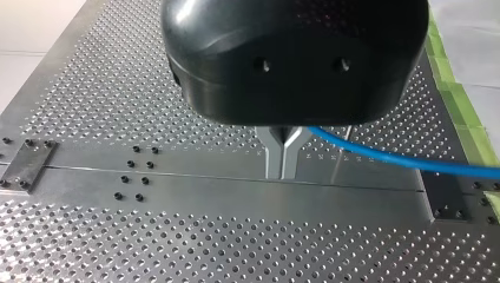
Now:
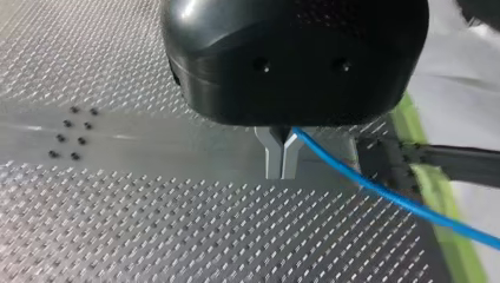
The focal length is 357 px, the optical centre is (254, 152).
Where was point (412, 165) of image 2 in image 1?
[486, 193]
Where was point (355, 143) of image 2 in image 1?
[420, 172]
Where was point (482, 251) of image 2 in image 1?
out of view
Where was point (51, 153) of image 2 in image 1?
[117, 195]
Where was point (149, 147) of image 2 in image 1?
[209, 185]
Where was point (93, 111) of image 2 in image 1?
[155, 149]
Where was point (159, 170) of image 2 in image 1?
[220, 208]
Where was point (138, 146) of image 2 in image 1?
[198, 184]
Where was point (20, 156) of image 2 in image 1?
[90, 198]
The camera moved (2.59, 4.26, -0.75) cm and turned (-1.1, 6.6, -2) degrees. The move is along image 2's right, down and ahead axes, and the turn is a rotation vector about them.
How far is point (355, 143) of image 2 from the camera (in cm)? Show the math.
Match in image 1: (420, 172)
Lens distortion: small
With the camera's turn undone = (420, 172) rotated by (1.1, -6.6, 2) degrees = (372, 169)
Parallax in y = 169 - 143 = 26 px
Pixels from centre = 169 - 152 = 17 px
Depth = (focal length · move down - pixels from centre · move ahead) / parallax = (357 · 4.26 - 17 · (-0.75)) / 26 = (1520.82 - (-12.75)) / 26 = 1533.57 / 26 = 59.0 cm
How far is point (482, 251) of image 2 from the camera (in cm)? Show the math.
Match in image 1: out of view, so can't triangulate
Estimated depth ≈ 49.4 cm
